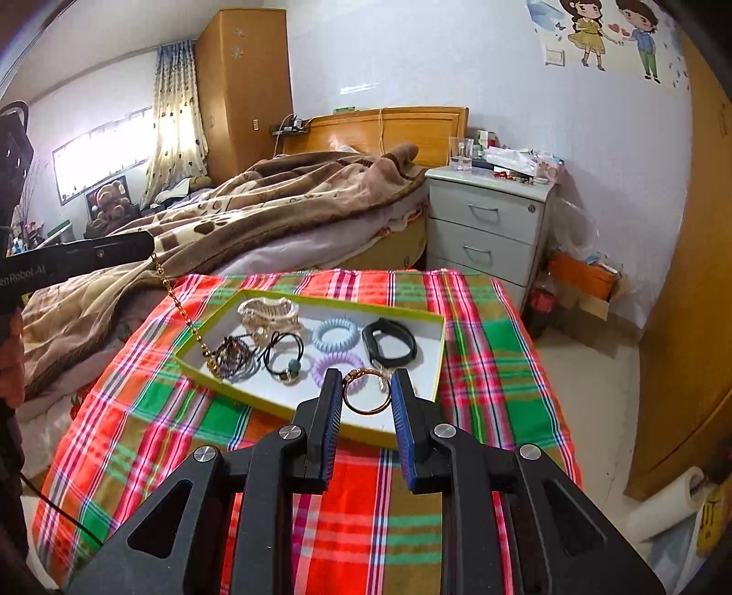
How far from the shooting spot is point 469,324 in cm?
33.0

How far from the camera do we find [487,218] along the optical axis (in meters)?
0.780

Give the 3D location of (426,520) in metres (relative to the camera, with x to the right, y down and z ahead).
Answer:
(0.046, 0.157, 0.160)

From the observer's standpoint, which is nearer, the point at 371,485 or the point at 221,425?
the point at 371,485

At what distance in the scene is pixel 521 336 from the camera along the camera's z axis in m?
0.306

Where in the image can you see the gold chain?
(182, 311)

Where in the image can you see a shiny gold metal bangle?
(366, 393)

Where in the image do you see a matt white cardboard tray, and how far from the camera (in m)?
(414,320), 0.315 m

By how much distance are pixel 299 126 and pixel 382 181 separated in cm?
125.0

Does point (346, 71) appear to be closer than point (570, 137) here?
No

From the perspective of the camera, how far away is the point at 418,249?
98.4 cm

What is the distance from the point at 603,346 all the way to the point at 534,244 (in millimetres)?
650

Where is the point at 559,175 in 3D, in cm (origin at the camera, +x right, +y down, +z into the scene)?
(74.3, -50.3, 79.3)

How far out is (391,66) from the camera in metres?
1.129

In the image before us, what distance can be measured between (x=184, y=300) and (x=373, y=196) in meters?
0.618

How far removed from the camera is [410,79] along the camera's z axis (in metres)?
1.114

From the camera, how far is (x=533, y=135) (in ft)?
2.871

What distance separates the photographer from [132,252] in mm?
126

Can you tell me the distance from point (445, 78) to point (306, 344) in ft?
4.646

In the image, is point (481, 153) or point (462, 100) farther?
point (462, 100)
